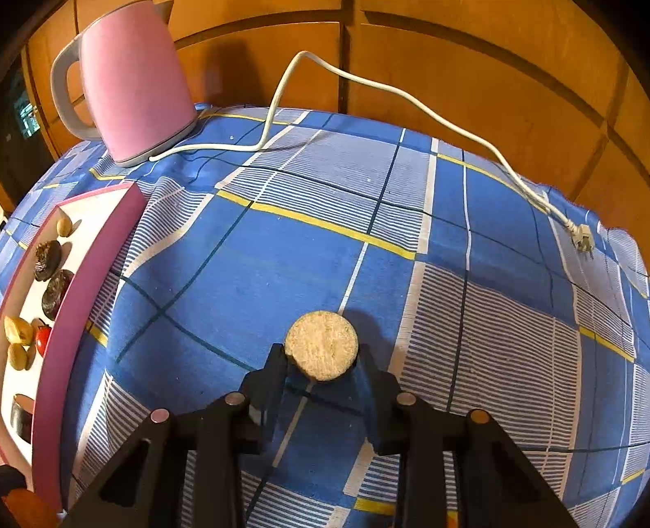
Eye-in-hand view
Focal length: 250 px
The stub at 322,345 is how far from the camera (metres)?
approximately 0.107 metres

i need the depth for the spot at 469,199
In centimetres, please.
approximately 20.8 centimetres

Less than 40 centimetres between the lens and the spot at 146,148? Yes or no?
yes

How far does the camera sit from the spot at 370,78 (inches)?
approximately 10.6 inches

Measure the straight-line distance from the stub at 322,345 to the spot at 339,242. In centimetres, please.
approximately 8.3 centimetres

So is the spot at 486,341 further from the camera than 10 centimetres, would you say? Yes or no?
yes

